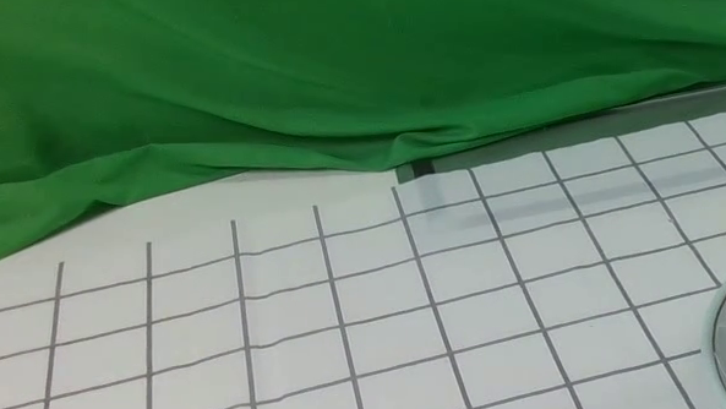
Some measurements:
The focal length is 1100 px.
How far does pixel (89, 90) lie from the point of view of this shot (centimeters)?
68.8

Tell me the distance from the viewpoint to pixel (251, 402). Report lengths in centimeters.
54.0

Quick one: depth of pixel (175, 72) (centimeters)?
68.5

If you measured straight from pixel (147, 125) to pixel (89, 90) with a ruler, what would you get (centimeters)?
3.9

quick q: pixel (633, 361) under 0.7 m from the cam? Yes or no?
yes

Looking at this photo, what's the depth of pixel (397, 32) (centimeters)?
68.3

